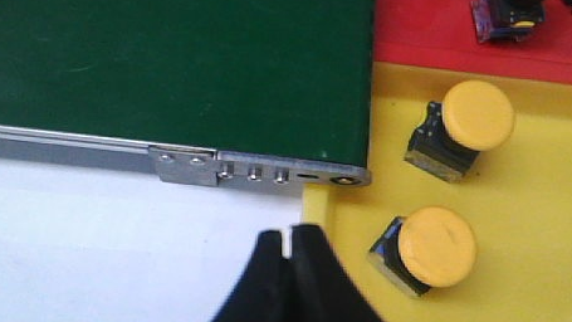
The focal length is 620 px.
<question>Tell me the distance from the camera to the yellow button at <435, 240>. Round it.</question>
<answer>The yellow button at <435, 240> sits about 12 inches away.</answer>
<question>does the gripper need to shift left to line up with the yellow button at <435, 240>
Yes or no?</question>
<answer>No</answer>
